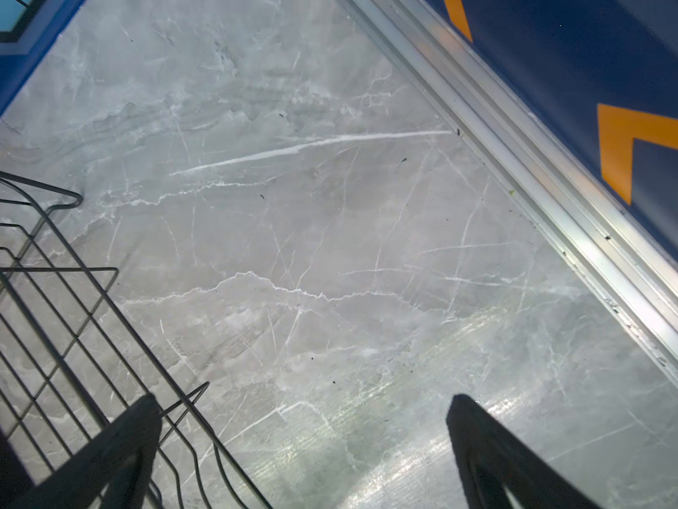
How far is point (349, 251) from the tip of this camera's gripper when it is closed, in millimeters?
134

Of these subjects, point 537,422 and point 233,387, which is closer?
point 537,422

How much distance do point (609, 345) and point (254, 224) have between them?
249 mm

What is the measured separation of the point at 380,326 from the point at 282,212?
0.111 meters

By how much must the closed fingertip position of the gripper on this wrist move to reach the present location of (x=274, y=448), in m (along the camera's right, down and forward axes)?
(-0.041, 0.098, 0.134)

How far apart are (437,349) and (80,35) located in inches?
16.80

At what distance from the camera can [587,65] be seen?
0.603ft

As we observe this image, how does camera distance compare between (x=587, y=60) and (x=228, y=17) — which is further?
(x=228, y=17)

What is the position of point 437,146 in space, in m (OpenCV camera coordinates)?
(0.068, -0.072, 0.208)

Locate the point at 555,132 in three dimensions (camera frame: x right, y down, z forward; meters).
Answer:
(0.162, -0.087, 0.233)

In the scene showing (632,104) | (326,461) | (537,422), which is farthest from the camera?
(326,461)

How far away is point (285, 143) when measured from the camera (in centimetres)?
22.4

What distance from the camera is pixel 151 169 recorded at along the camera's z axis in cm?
24.3

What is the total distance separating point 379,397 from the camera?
216 mm

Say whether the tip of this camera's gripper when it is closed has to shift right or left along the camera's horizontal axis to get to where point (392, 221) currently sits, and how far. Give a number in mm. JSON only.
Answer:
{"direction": "right", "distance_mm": 49}

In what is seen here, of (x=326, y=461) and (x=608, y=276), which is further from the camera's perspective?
(x=326, y=461)

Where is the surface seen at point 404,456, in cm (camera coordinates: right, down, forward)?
(4.5, 13.5, 21.4)

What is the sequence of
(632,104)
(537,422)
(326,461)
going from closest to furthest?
(632,104), (537,422), (326,461)

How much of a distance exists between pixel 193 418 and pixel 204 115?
0.811 ft

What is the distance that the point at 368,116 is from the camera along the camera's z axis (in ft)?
0.704

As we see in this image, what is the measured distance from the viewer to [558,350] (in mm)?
200

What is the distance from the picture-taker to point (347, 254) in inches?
8.59

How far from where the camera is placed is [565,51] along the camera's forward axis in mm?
188

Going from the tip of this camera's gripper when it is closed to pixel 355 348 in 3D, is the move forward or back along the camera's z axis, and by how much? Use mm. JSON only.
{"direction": "forward", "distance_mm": 123}

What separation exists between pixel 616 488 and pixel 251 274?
0.269 m

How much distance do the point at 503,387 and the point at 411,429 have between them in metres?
0.067

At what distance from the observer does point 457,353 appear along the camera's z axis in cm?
20.8
